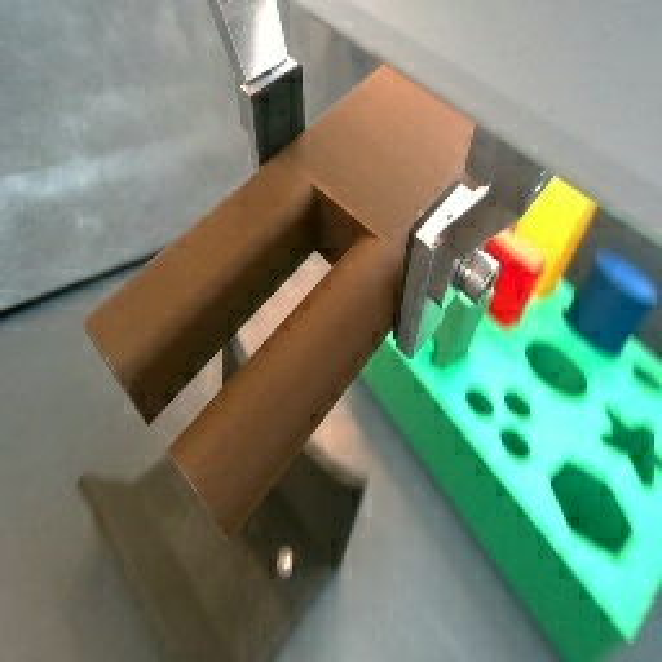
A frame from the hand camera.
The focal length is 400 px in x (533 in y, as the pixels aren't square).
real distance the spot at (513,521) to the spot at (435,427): 7 centimeters
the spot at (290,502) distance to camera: 27 centimeters
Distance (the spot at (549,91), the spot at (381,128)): 9 centimeters
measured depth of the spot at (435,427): 30 centimeters
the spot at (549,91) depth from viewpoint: 6 centimeters
